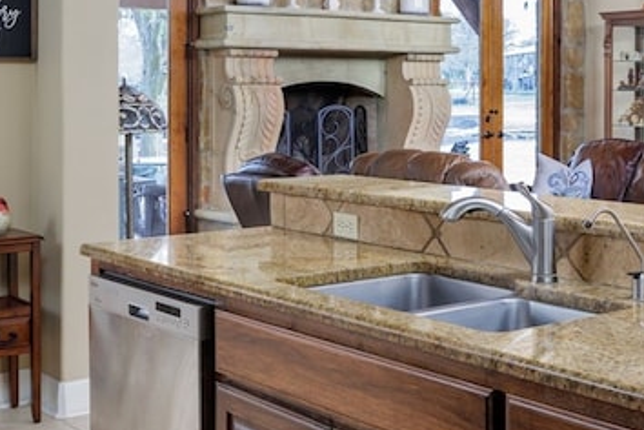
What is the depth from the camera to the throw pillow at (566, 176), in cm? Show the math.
Edge pixels: (535, 174), (593, 180)
Actual span parallel to the image plane: about 33.8 cm
Span in the image = sqrt((593 - 535)^2 + (180 - 174)^2) = 58 px
Focal length: about 1070 px
Depth = focal length * actual span / span in the image = 1070 * 33.8 / 58 = 623.6 cm
